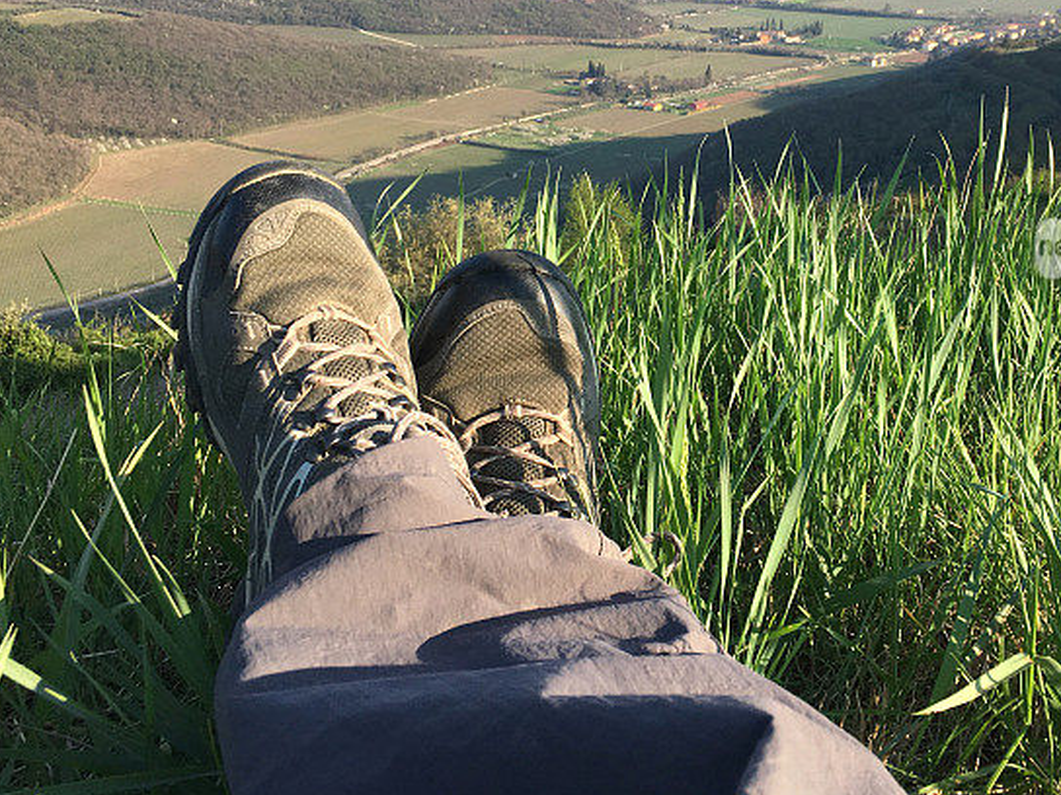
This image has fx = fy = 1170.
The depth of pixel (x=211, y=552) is 56 cm.
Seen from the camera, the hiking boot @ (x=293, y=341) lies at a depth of 63 cm.
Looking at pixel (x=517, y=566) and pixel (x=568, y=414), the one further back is pixel (x=568, y=414).
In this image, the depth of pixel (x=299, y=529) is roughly 46 cm.
